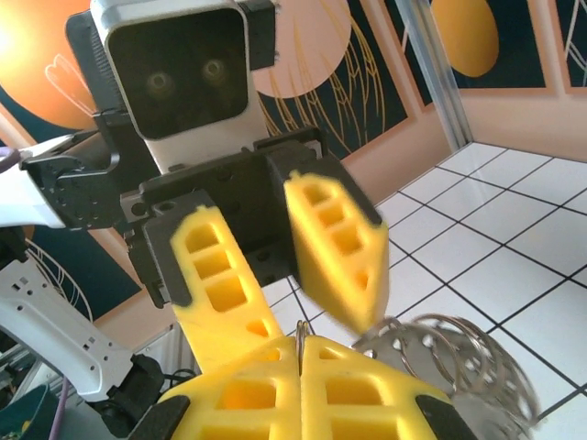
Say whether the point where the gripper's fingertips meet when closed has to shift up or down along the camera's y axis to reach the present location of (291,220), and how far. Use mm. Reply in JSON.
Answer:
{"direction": "up", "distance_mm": 36}

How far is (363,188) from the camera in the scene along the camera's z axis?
32.99 inches

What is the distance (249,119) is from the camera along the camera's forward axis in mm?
150

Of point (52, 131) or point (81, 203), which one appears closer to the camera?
point (81, 203)

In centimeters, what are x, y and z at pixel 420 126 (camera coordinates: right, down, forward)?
(28.9, -22.2, 81.9)

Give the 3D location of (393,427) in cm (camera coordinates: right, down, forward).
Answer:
(1.6, 3.3, 5.8)

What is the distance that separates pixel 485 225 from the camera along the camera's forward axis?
22.23 inches

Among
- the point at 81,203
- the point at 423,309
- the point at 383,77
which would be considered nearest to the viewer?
the point at 81,203

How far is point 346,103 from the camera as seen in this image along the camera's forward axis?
0.764m

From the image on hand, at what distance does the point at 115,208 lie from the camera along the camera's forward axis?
0.760 feet

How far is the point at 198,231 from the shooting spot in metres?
0.125

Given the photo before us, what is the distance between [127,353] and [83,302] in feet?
1.170

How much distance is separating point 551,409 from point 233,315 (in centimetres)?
36.8

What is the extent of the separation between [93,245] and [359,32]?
68.8 cm

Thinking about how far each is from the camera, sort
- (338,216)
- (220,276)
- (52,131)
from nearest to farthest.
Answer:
1. (220,276)
2. (338,216)
3. (52,131)

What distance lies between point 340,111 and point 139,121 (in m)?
0.688

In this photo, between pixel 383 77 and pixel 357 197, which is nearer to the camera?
pixel 357 197

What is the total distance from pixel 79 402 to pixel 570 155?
993 millimetres

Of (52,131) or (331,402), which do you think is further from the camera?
(52,131)

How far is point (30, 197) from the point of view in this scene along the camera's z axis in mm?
255

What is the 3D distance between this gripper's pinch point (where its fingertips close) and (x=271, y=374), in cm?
2.3

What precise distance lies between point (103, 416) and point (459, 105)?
0.858 metres

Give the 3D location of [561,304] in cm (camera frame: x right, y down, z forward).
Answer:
(30.0, 9.0, 40.0)

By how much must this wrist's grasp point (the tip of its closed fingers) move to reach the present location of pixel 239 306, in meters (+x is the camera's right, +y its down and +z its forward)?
(-0.018, -0.010, 0.012)

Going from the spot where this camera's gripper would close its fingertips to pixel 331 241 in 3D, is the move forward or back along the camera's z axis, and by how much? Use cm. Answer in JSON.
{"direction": "forward", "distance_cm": 2.9}

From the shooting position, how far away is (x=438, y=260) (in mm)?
555

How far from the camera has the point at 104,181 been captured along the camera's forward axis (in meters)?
0.221
